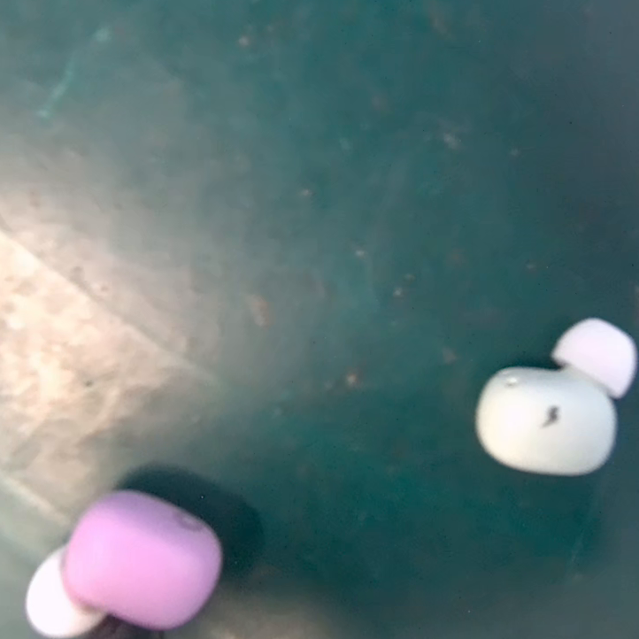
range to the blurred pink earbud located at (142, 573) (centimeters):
8.5
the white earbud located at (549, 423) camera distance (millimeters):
93
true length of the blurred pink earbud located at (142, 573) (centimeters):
2.9
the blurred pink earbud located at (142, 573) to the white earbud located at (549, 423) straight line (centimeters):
6.3
